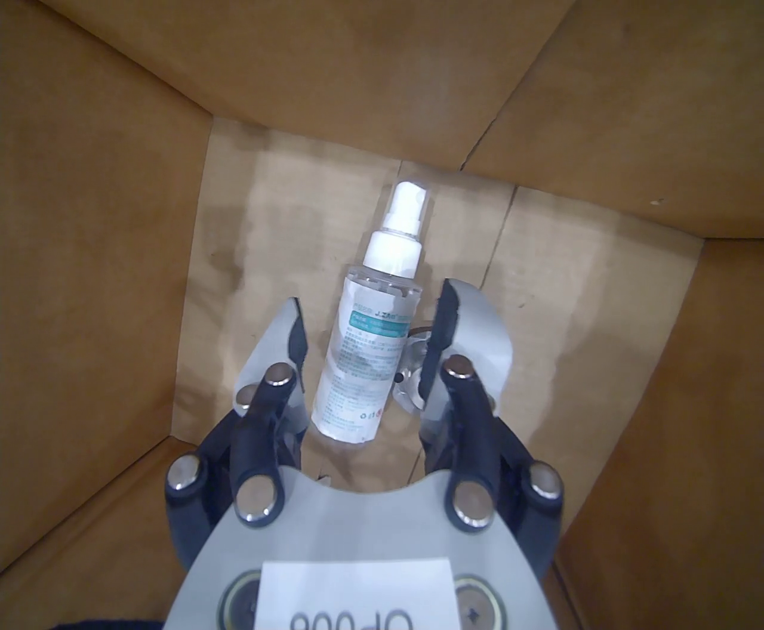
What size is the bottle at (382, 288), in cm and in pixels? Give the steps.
True size ≈ 13.2 cm
Opposite edges: (333, 438), (416, 185)
Size in the image = √((416 − 333)² + (438 − 185)²) = 266 px
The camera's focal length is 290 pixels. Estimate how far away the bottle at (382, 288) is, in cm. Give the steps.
Depth = focal length × true size ÷ size in the image = 290 × 13.2 ÷ 266 = 14.4 cm
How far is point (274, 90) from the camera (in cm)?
10.7
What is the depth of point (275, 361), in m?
0.092
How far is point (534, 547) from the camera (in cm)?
5.7
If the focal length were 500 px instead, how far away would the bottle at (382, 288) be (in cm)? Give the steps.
Depth = focal length × true size ÷ size in the image = 500 × 13.2 ÷ 266 = 24.8 cm
